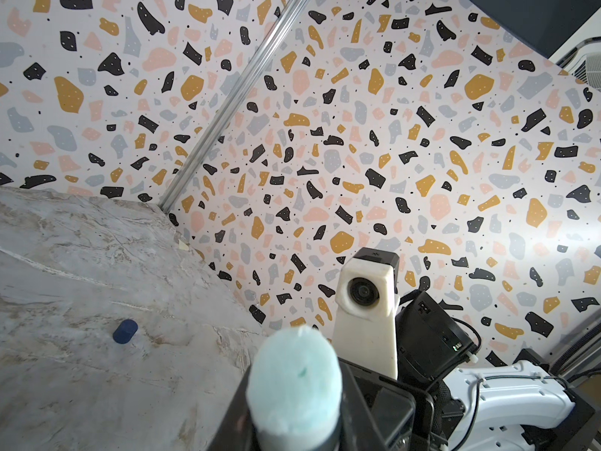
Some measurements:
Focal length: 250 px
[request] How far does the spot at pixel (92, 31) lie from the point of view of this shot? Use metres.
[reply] about 0.440m
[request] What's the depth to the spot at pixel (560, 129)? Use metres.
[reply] about 0.591m
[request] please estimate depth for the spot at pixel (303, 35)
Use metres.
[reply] about 0.723m
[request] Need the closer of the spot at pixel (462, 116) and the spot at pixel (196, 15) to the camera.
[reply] the spot at pixel (196, 15)
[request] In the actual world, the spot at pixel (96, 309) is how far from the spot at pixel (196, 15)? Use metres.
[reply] about 0.564m
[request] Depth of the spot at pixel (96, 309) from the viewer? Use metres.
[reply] about 0.397m
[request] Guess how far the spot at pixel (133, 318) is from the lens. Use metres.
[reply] about 0.428m
